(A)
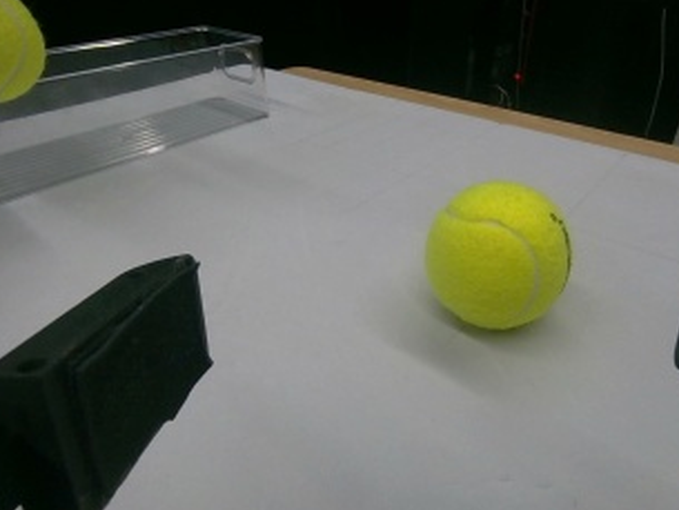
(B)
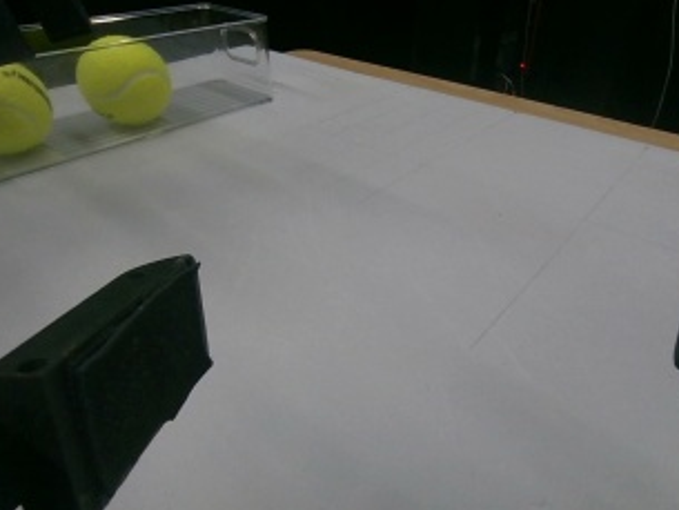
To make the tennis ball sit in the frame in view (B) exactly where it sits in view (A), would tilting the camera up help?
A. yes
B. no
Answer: A.
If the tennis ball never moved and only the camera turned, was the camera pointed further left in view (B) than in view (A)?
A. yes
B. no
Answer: B.
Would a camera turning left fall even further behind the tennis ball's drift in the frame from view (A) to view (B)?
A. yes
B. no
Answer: B.
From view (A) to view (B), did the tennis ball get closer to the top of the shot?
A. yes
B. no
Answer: A.
